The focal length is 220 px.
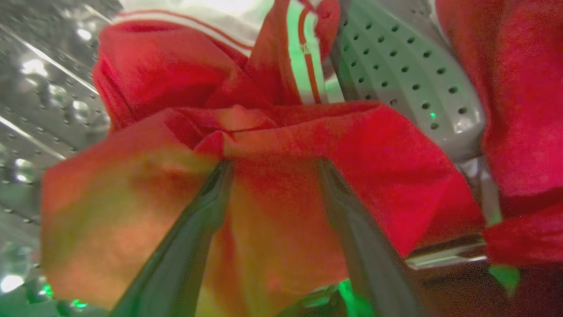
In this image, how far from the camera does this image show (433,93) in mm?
132

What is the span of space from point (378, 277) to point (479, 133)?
12.8cm

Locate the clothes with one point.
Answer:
[308,145]

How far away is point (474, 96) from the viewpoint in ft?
0.405

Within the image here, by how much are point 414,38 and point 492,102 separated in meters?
0.060

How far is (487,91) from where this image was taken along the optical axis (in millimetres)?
120

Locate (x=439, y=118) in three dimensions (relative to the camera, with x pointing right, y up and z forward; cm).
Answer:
(9.9, 2.0, 13.2)

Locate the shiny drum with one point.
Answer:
(44, 87)

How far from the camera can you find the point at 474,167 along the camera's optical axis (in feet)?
0.509

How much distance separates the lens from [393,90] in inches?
5.68

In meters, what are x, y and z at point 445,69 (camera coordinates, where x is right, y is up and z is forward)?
(0.101, 0.049, 0.128)

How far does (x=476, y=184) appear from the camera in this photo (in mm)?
155

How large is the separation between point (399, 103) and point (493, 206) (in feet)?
0.328

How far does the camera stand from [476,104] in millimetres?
123

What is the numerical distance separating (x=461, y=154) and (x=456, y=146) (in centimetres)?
1.5

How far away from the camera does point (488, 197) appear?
0.147 metres
